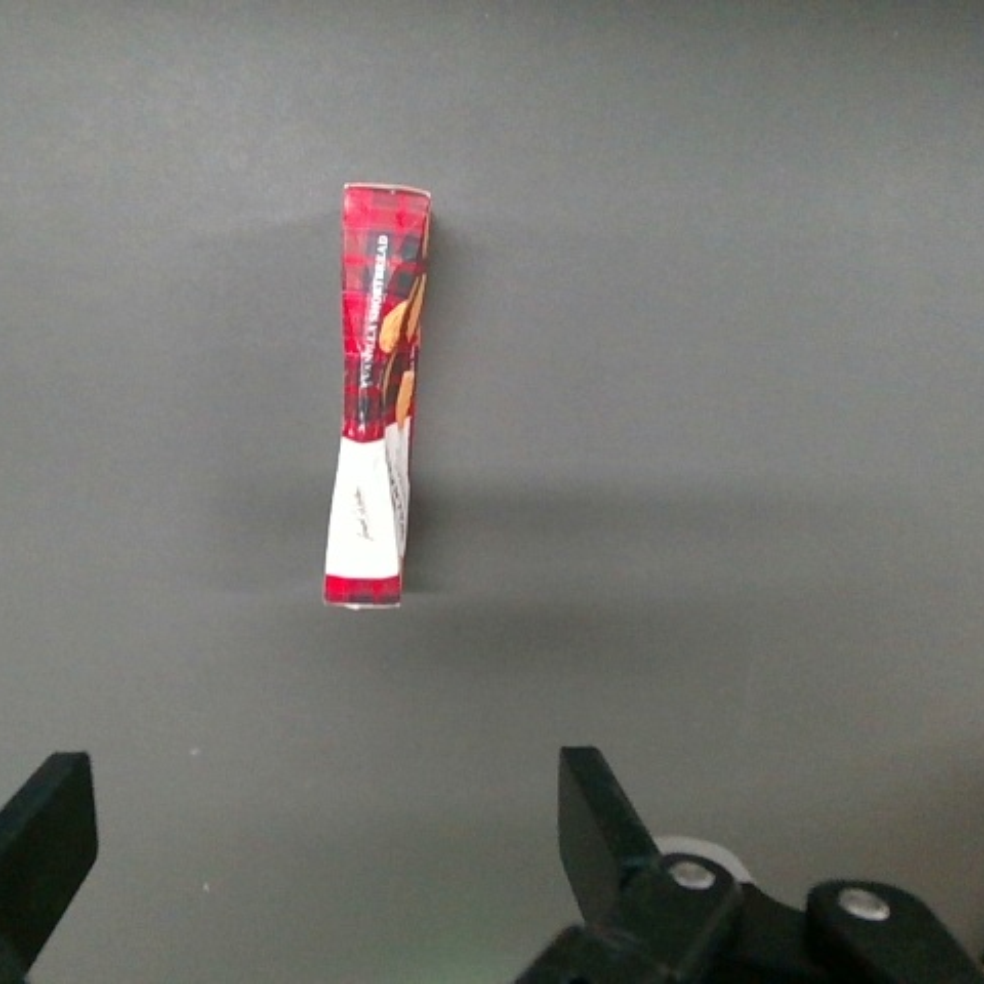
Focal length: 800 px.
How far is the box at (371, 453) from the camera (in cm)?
40.0
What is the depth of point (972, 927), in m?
0.581
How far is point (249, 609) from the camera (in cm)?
53.2
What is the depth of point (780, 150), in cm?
45.7
